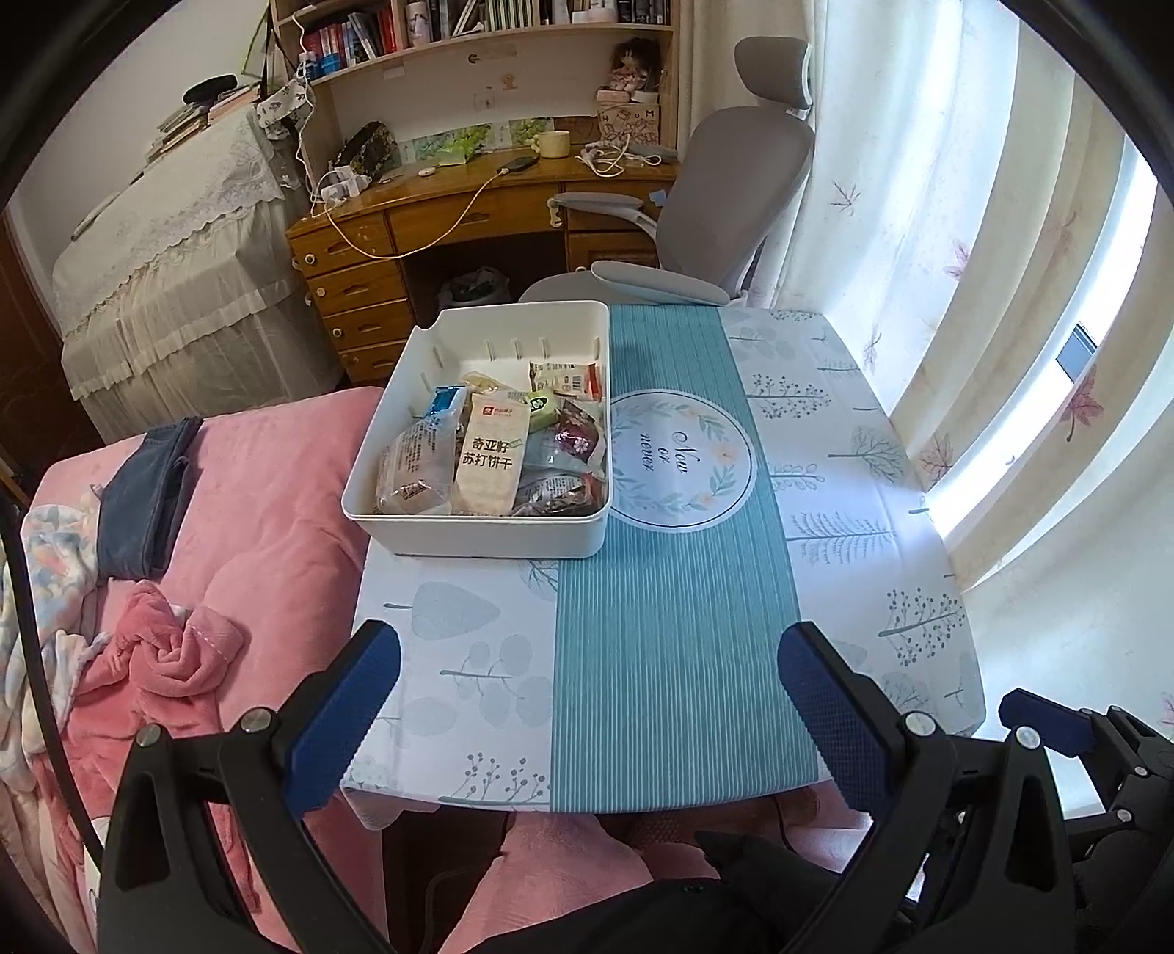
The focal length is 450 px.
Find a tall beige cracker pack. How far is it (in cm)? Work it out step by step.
Location: (489, 456)
Edges: (480, 515), (504, 391)
Apparent span = √((504 − 480)² + (515 − 391)²) = 126 px
Physical span ≈ 11.5 cm
Depth = focal length × physical span / apparent span = 450 × 11.5 / 126 = 41.1 cm
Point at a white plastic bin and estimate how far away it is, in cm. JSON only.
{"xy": [412, 531], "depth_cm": 37.8}
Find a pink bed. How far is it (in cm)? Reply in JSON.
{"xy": [243, 514], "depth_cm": 62.9}
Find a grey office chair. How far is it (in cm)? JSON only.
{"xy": [720, 191], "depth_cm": 72.0}
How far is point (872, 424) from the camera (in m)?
0.515
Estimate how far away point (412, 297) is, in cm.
124.4
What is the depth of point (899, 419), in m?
0.492
